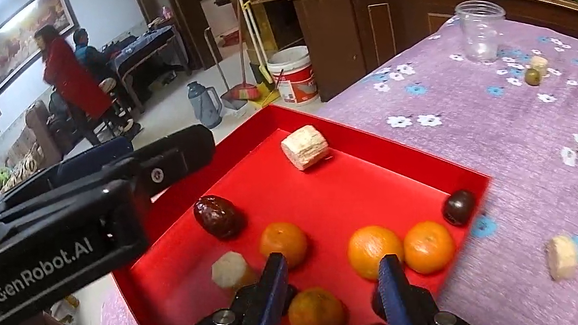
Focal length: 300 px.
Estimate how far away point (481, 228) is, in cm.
20.3
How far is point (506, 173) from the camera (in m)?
0.233
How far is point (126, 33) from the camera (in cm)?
329.7
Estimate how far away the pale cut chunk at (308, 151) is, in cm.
27.0
